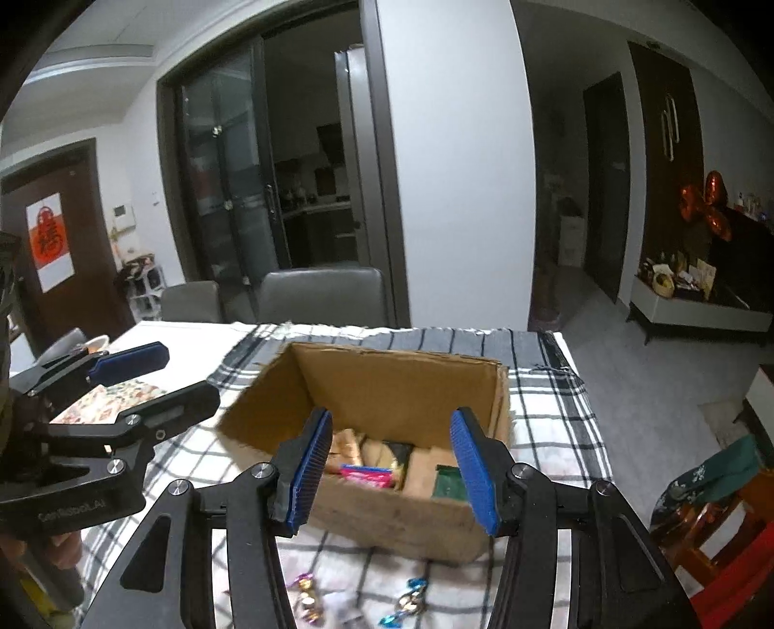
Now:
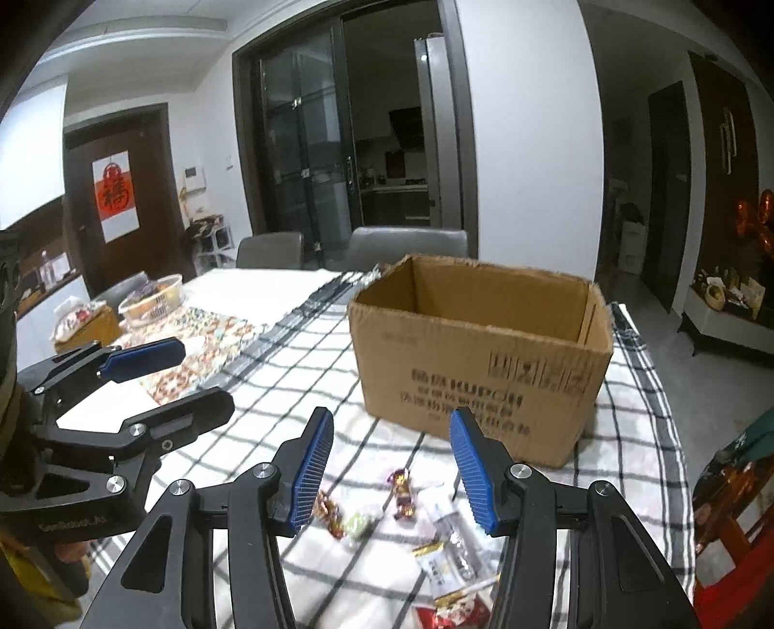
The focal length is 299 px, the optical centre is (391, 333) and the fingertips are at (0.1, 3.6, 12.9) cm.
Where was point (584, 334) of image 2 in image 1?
[494, 420]
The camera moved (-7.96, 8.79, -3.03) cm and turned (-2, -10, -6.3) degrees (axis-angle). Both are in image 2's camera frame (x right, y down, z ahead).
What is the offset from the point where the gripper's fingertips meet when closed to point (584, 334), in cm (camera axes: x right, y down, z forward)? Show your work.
In image 1: (494, 420)
Lens distortion: too large to triangulate
Estimated depth: about 28.2 cm
Right of the camera: about 21.4 cm
Down from the camera: about 0.1 cm
From the fingertips = (right, down, depth) - fingertips = (21.4, 0.1, 28.2) - (0.1, 3.6, 12.9) = (21.3, -3.5, 15.3) cm
Between the fingers? no
